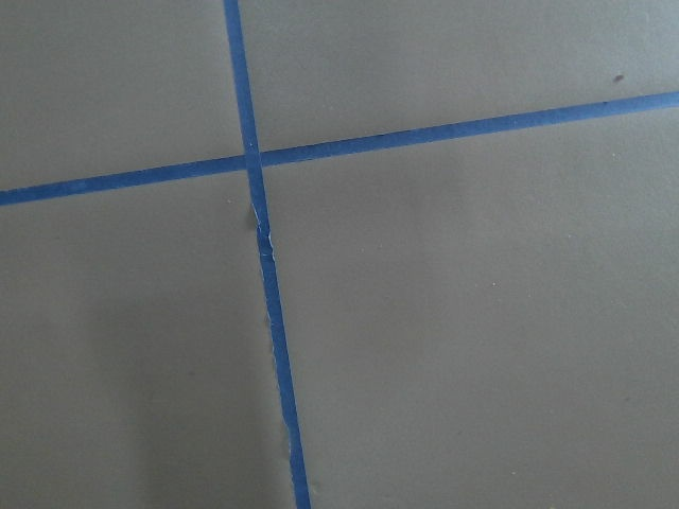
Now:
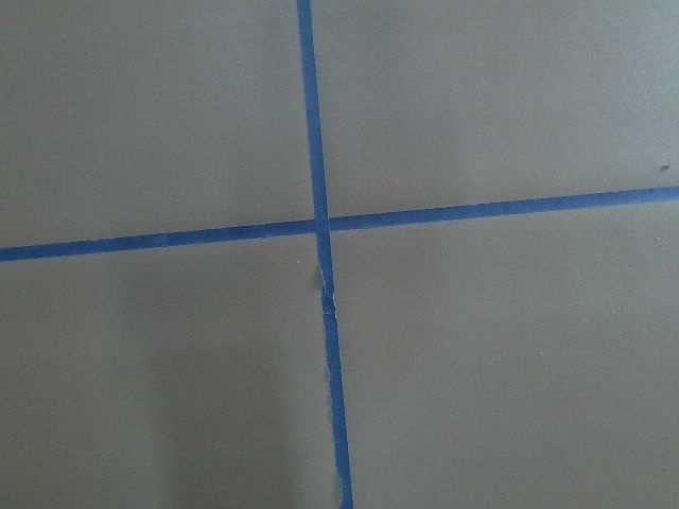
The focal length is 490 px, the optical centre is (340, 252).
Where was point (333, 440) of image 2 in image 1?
[278, 388]
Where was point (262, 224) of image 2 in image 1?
[188, 163]
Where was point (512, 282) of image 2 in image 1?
[460, 210]
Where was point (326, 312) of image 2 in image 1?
[262, 253]
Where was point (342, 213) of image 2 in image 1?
[273, 146]
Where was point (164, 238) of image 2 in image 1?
[82, 183]
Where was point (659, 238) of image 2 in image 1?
[614, 154]
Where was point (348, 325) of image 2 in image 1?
[287, 266]
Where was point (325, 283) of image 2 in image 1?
[259, 223]
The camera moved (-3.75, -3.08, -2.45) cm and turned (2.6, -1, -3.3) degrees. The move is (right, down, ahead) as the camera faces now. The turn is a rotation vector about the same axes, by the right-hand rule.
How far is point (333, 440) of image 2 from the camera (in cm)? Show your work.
Same point in image 1: (278, 388)
Lens distortion: small
With the camera's turn undone = (278, 388) rotated by (-2.6, 1, 3.3) degrees = (277, 408)
Disparity in x = 277 - 333 = -56 px
Pixels from centre = 277 - 340 = -63 px
Depth = (focal length * move right - pixels from centre * move ahead) / disparity = (490 * (-3.75) - (-63) * (-2.45)) / (-56) = (-1837.5 - 154.35) / (-56) = -1991.85 / (-56) = 35.6 cm
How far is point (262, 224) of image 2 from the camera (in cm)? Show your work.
Same point in image 1: (188, 163)
Lens distortion: small
With the camera's turn undone = (188, 163) rotated by (-2.6, 1, 3.3) degrees = (203, 178)
Disparity in x = 203 - 262 = -59 px
Pixels from centre = 203 - 340 = -137 px
Depth = (focal length * move right - pixels from centre * move ahead) / disparity = (490 * (-3.75) - (-137) * (-2.45)) / (-59) = (-1837.5 - 335.65) / (-59) = -2173.15 / (-59) = 36.8 cm
